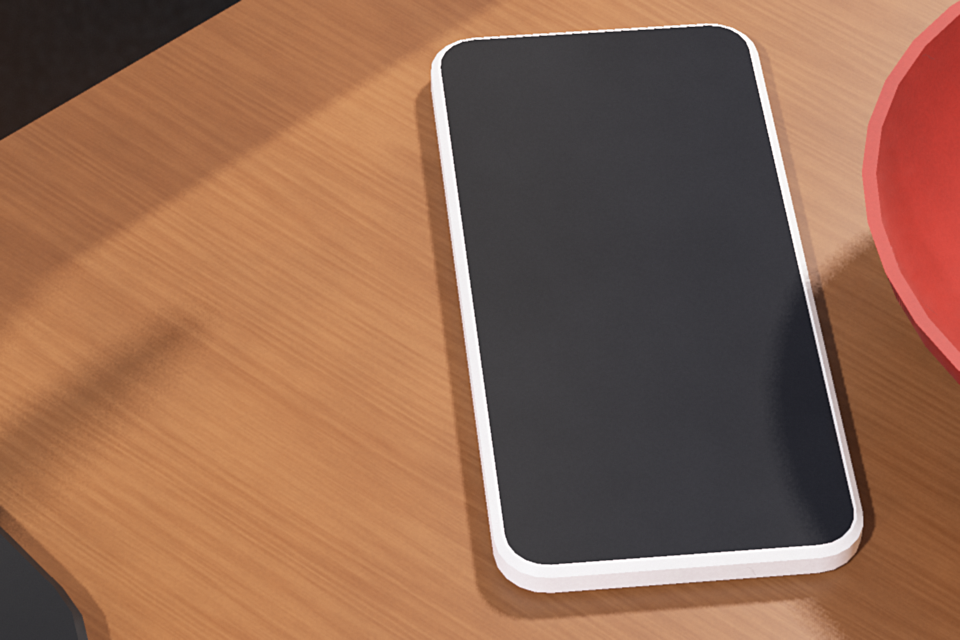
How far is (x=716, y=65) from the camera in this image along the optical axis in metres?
0.769

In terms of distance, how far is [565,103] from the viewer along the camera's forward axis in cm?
76.0

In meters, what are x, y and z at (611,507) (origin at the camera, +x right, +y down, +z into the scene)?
(0.027, 0.038, 0.682)

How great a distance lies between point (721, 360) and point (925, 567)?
0.064 m

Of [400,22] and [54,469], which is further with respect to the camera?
[400,22]

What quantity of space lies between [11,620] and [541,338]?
0.431 ft

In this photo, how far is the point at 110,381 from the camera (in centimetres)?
71.3

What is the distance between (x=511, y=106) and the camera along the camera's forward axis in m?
0.759

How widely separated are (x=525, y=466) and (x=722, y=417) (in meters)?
0.044

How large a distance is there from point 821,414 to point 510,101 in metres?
0.113

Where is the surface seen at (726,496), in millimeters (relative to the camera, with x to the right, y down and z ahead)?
(51, 36, 684)

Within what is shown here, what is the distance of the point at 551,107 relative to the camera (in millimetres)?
759

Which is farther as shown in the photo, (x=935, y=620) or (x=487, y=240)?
(x=487, y=240)

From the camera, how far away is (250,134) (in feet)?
2.504

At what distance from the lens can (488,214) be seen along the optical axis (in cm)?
73.6

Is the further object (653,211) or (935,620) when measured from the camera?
(653,211)

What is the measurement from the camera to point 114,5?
2.168ft

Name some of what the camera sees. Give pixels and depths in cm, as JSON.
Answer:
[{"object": "phone", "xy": [638, 313], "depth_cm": 71.8}]
